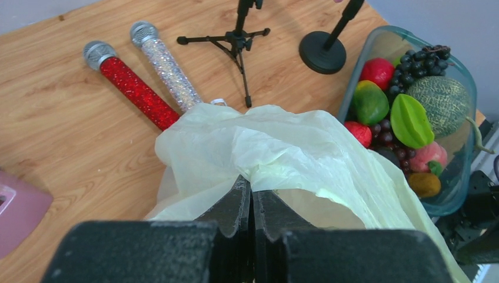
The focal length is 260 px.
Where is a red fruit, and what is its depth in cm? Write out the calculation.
Location: (359, 130)
Edge pixels: (351, 121), (371, 142)
Size in pixels = sqrt((371 - 351)**2 + (142 - 121)**2) = 29 px
True size ~ 4.9 cm
Distance from the camera = focal length * true size / size in pixels = 260 * 4.9 / 29 = 43.9 cm
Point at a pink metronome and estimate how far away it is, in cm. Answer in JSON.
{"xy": [25, 201], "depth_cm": 31.9}
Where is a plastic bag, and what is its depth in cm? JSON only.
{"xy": [295, 152], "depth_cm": 13.4}
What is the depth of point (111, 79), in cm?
41.6
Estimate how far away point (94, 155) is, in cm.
40.1
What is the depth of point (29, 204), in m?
0.33
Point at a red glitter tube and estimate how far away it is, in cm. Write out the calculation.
Location: (99, 54)
Edge pixels: (122, 92), (138, 76)
Size in pixels = sqrt((138 - 122)**2 + (92 - 76)**2) = 23 px
True size ~ 3.6 cm
Distance from the camera = focal length * true size / size in pixels = 260 * 3.6 / 23 = 40.7 cm
